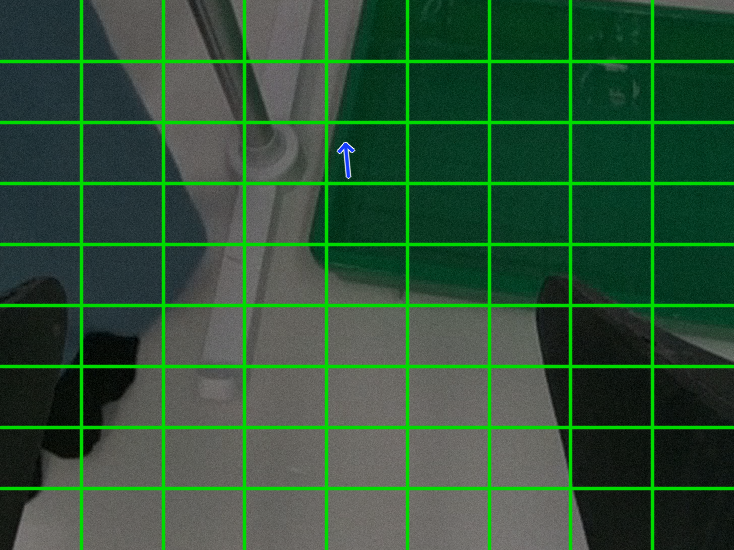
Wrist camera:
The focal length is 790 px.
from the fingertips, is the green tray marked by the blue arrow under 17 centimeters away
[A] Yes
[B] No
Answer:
B
